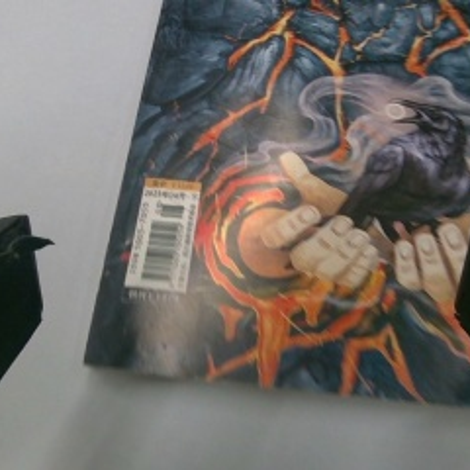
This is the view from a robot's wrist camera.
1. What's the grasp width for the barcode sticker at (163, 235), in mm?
20 mm
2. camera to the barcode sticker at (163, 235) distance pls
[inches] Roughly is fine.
6 in
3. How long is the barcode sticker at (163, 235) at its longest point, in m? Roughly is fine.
0.04 m
